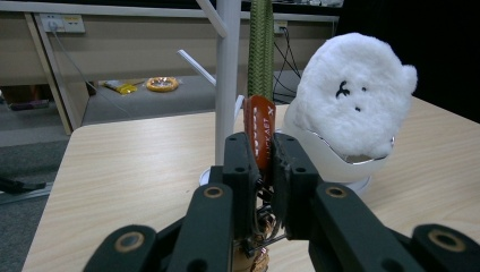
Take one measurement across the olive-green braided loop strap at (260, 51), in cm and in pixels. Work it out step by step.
Real span ≈ 1.3 cm
Edges: (249, 51), (273, 51)
Apparent span = 273 - 249 = 24 px
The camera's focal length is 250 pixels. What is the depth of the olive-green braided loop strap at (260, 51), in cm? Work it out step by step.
Distance from the camera = focal length × real span / apparent span = 250 × 1.3 / 24 = 13.5 cm
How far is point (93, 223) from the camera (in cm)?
25.3
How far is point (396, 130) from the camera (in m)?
0.281
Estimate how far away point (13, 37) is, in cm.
111.3
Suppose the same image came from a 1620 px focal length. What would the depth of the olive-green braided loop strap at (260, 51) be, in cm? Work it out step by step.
Distance from the camera = focal length × real span / apparent span = 1620 × 1.3 / 24 = 87.8 cm
